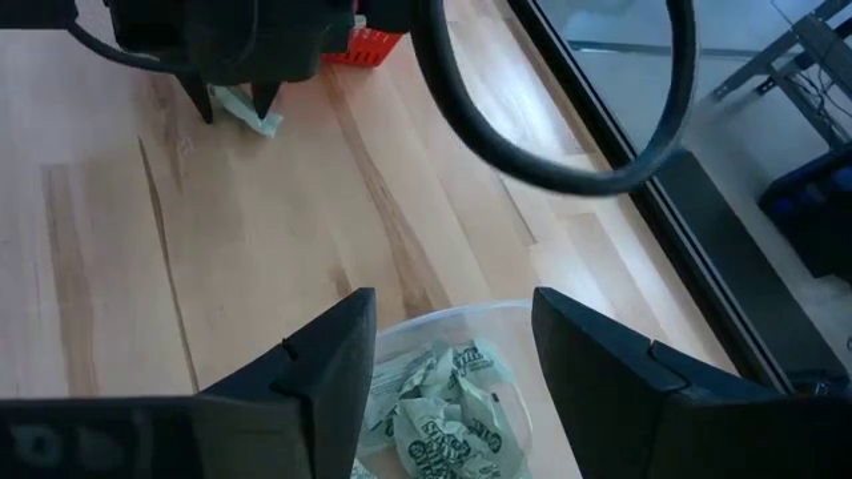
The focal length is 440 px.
**how far forward along the approach axis is the basket at (370, 44) relative to the finger tips**
Roughly 23.7cm.

**Which way should I jog the tool to line it up with the basket at (370, 44), left or right?**
Left.

**As viewed from the wrist camera, by how much is the basket at (370, 44) above or below the gripper's line?**
Up 7.6cm.

